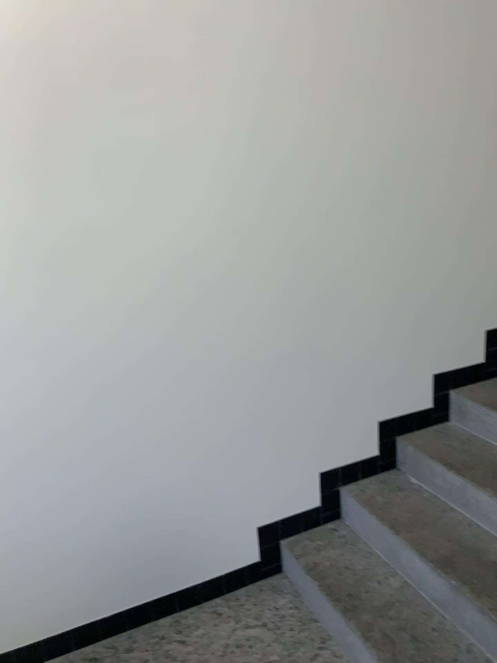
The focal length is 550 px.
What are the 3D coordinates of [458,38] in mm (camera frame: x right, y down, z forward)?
(815, -1102, 2129)

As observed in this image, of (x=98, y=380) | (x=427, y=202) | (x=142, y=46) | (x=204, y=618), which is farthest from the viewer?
(x=427, y=202)

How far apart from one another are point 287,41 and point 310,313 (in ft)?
3.13

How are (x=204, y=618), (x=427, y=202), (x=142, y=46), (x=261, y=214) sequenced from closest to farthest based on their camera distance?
1. (x=142, y=46)
2. (x=261, y=214)
3. (x=204, y=618)
4. (x=427, y=202)

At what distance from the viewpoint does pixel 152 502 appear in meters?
2.01

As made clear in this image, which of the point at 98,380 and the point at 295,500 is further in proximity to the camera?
the point at 295,500

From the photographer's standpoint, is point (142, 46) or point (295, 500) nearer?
point (142, 46)

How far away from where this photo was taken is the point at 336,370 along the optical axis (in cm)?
223

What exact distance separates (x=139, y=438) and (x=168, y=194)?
2.76 ft

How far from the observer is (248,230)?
1938 mm

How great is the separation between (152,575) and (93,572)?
229mm

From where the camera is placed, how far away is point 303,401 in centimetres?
219

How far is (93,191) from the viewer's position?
1694 millimetres

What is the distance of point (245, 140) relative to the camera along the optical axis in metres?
1.86

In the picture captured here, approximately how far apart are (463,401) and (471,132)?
3.75 ft

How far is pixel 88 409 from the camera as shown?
72.2 inches

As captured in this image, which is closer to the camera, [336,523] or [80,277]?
[80,277]

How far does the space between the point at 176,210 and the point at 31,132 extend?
483 mm

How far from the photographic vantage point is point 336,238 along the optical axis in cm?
210

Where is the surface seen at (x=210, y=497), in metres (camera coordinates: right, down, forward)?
(-0.14, 0.66, 2.11)

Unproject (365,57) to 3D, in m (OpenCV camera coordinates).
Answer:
(0.42, -0.96, 1.98)

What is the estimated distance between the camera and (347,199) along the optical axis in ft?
6.82

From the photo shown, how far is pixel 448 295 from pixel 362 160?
0.73 metres
